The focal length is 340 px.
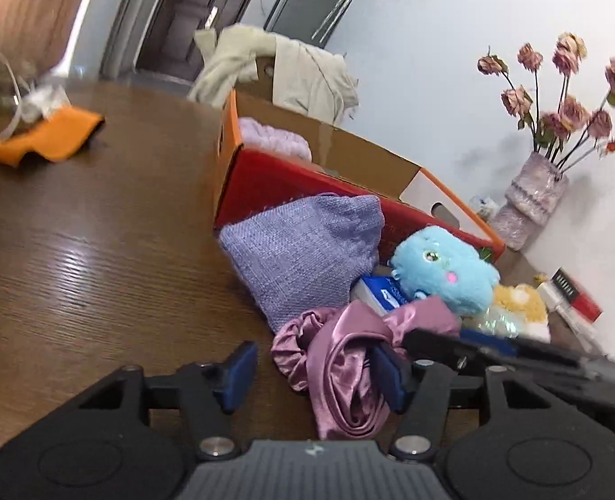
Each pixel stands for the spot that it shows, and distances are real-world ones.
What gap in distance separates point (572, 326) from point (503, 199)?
0.484 metres

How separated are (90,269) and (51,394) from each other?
8.5 cm

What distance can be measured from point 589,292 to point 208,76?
1198 millimetres

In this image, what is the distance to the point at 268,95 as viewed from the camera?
1029mm

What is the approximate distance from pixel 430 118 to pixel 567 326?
3.291 feet

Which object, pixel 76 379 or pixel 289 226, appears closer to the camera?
pixel 76 379

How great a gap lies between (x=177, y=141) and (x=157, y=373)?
0.305 meters

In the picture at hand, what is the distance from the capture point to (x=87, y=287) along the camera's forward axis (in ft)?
0.522

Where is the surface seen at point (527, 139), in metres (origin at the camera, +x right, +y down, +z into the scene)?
(0.644, -0.334, 0.796)

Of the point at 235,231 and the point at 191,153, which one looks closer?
the point at 235,231

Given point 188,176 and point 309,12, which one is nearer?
point 188,176

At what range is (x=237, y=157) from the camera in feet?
0.756

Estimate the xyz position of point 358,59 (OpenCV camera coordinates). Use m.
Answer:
(0.327, -1.274, 1.958)

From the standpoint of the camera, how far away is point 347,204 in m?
0.249

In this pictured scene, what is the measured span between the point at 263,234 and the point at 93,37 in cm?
308.5

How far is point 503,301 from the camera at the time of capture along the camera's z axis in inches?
10.43

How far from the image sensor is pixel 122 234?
8.09 inches

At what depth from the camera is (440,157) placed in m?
1.141

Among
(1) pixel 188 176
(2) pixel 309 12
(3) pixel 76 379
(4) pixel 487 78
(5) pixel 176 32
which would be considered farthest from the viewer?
(5) pixel 176 32

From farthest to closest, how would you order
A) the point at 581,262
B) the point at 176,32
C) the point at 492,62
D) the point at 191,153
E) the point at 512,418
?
the point at 176,32
the point at 492,62
the point at 581,262
the point at 191,153
the point at 512,418

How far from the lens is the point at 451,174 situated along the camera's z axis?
107.8 centimetres

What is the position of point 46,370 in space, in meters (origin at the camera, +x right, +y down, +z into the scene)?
(-0.120, 0.053, 0.111)

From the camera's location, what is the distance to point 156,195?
0.855 feet
